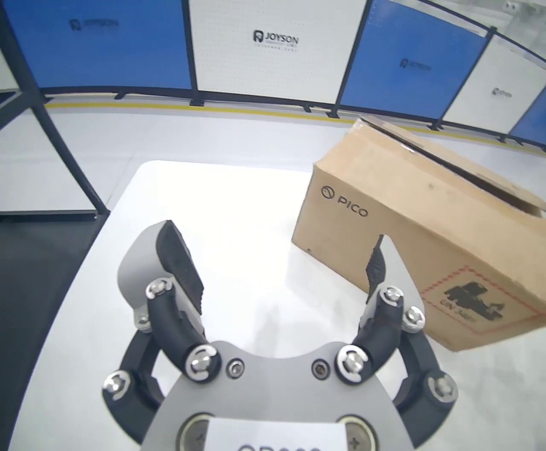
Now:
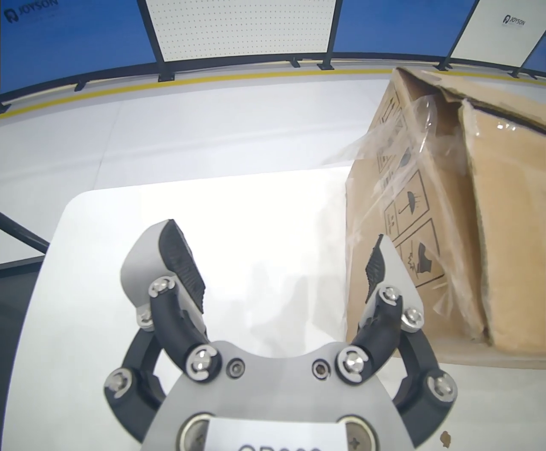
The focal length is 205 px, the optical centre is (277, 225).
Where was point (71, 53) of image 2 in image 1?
[120, 67]
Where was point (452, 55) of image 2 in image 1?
[444, 118]
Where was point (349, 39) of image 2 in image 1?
[355, 96]
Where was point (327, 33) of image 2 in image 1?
[337, 88]
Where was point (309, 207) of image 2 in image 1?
[298, 192]
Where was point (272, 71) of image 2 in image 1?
[286, 112]
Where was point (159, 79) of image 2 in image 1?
[191, 103]
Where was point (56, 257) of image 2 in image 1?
[132, 193]
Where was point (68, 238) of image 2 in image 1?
[141, 184]
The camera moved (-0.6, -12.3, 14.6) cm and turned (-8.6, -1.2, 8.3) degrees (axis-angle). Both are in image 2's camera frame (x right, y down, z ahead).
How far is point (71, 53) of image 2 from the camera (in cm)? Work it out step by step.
Same point in image 1: (120, 67)
Lens distortion: too large to triangulate
Depth by eye ≈ 133.5 cm
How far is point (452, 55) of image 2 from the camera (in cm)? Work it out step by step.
Same point in image 1: (444, 118)
Lens distortion: too large to triangulate
Depth by eye ≈ 200.2 cm
